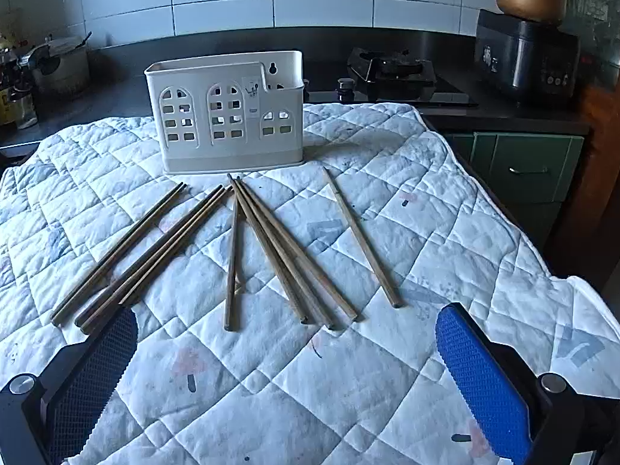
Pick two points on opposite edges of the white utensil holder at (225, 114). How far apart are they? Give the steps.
Real span ≈ 18.8 cm
Opposite edges: (154, 118), (302, 107)
Span in the image = √((302 − 154)² + (118 − 107)²) = 148 px
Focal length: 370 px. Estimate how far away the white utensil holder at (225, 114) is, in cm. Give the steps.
Distance from the camera = focal length × real span ÷ span in the image = 370 × 18.8 ÷ 148 = 47.0 cm
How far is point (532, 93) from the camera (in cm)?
76.7
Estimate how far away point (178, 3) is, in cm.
104.0
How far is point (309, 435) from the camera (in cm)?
19.7
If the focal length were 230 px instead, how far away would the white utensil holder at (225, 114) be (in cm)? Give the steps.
Distance from the camera = focal length × real span ÷ span in the image = 230 × 18.8 ÷ 148 = 29.2 cm
